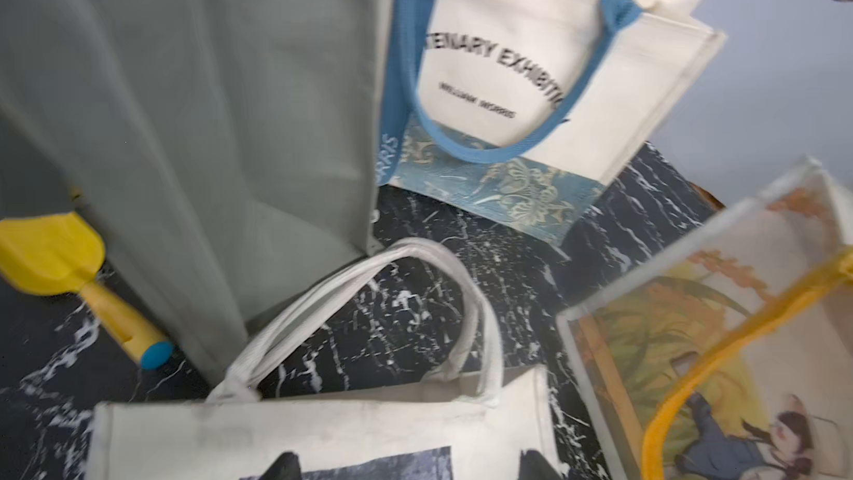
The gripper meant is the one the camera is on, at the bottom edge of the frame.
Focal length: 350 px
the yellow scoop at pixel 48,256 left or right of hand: Left
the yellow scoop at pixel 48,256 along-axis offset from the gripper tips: 21.6 cm
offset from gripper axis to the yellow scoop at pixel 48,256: Left: 31.8 cm, down: 3.7 cm
